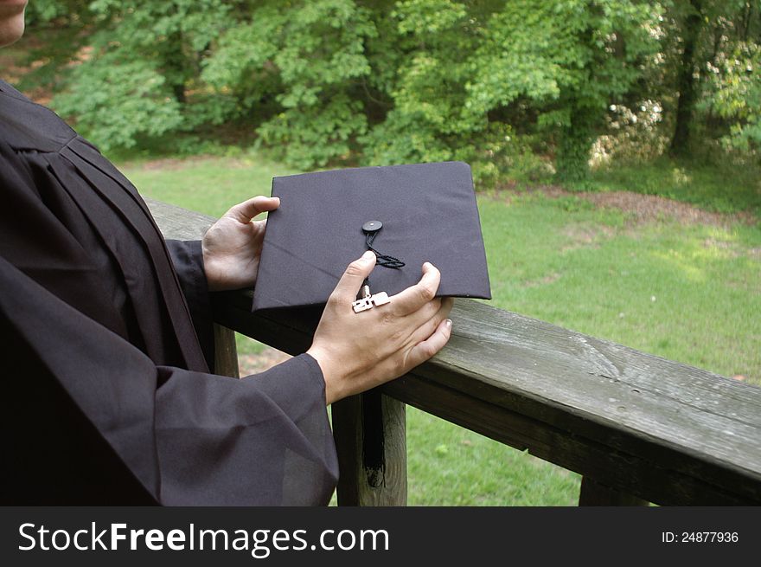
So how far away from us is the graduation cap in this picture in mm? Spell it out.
One thousand one hundred twenty-three millimetres
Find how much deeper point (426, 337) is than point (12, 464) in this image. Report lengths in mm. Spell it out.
One hundred forty-six millimetres
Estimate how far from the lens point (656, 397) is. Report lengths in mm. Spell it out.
Nine hundred twenty-five millimetres
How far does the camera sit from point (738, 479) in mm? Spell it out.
Eight hundred fifty-two millimetres
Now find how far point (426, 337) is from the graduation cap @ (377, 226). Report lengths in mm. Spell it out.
One hundred sixty millimetres
